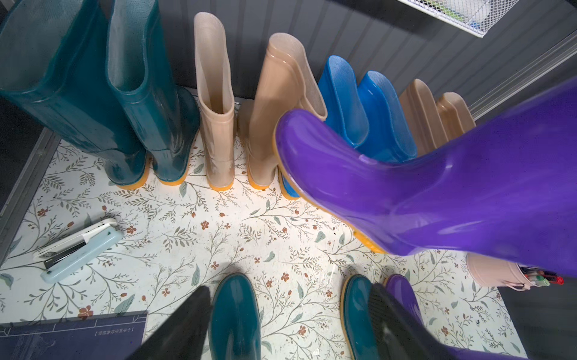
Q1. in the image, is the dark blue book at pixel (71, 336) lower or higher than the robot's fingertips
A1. lower

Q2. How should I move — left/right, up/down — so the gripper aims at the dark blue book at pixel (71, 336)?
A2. left 31.5 centimetres and down 23.5 centimetres

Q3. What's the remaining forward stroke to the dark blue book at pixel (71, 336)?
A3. 10.3 centimetres

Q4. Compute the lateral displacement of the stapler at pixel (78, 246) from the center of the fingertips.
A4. left 33.6 centimetres

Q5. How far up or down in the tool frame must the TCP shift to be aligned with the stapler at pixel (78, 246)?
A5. down 14.7 centimetres

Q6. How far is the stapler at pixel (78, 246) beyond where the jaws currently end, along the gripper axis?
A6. 18.0 centimetres

